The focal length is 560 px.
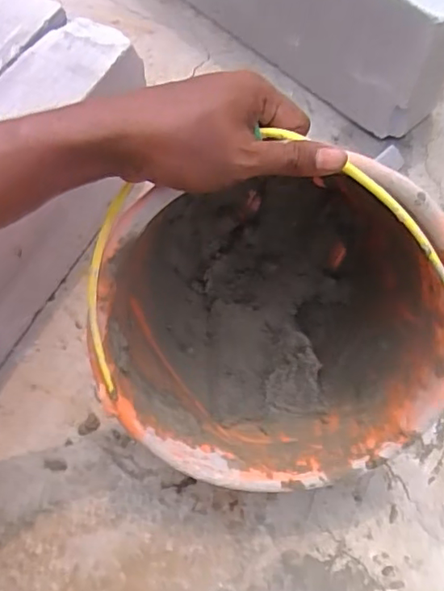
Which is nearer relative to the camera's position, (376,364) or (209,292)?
(376,364)

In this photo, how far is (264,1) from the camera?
795 mm

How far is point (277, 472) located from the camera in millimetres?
504

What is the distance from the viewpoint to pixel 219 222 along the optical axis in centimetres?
56.5

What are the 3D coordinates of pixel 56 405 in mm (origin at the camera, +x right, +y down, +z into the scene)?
(-186, 123, 625)

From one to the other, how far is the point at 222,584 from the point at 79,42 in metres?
0.58

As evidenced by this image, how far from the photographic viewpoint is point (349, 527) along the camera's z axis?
22.38 inches

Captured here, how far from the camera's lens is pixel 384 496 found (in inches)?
22.89

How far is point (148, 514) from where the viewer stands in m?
0.57

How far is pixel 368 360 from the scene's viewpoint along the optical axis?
1.788ft

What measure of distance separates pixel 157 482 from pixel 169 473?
15mm

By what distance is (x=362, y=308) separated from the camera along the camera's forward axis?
1.910 feet

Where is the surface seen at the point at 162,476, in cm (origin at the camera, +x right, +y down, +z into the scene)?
(-6.3, 18.9, 58.7)

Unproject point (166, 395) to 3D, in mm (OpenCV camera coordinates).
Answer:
(-51, 91, 510)

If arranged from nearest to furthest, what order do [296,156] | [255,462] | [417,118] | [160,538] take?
1. [296,156]
2. [255,462]
3. [160,538]
4. [417,118]

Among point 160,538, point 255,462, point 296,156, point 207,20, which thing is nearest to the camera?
point 296,156

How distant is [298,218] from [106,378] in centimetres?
26.6

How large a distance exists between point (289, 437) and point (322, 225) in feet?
0.70

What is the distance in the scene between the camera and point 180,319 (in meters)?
0.61

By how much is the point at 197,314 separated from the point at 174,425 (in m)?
0.14

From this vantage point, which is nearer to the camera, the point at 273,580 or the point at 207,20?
the point at 273,580

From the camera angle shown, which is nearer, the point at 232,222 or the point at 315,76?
the point at 232,222

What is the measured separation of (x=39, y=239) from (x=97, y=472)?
0.26 m
